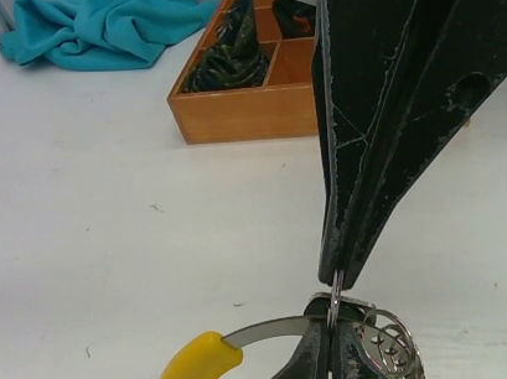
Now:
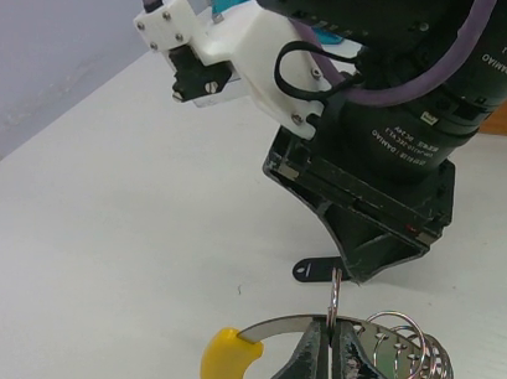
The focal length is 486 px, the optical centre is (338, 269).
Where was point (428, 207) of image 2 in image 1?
moved
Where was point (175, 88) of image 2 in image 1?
moved
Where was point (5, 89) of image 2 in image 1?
out of view
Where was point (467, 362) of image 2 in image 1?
hidden
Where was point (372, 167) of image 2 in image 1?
moved
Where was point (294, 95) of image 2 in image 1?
moved
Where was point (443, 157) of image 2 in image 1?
moved
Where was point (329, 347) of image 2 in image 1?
on the gripper
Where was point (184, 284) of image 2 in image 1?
[22, 361]
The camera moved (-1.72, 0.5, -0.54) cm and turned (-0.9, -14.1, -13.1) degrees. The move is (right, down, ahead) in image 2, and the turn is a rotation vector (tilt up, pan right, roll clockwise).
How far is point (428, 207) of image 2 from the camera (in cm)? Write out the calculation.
Match in image 1: it moved, so can't triangulate
Depth ≈ 25.0 cm
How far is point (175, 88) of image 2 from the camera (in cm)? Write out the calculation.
Match in image 1: it moved, so can't triangulate
Depth ≈ 23.1 cm
